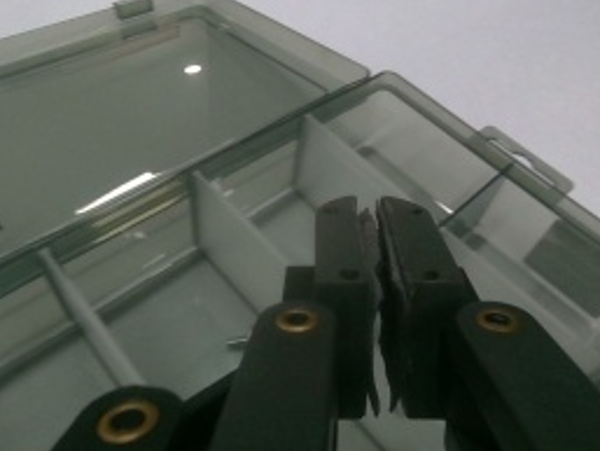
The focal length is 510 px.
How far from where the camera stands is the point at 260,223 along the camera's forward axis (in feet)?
0.66

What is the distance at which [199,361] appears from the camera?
16.8 cm

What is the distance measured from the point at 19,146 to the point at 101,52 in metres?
0.07

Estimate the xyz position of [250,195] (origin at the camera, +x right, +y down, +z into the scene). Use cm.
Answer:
(-2.0, -1.3, 20.9)

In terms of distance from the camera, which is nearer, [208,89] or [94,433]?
[94,433]

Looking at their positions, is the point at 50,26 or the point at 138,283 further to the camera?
the point at 50,26

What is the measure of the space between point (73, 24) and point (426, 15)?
0.20 m

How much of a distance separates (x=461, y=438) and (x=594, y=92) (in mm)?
283

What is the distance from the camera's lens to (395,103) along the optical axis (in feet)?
0.69

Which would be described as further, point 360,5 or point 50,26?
point 360,5

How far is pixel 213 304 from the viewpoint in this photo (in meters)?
0.18

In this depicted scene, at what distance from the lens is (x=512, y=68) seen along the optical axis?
0.29m

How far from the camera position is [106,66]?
0.789 ft

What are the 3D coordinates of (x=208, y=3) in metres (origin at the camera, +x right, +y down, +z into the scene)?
(-0.050, -0.122, 0.275)

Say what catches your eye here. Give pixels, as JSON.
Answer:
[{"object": "open compartment box", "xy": [274, 225]}]

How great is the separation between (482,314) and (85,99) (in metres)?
0.21

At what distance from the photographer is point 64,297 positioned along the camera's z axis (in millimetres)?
141

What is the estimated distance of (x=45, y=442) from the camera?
5.86 inches
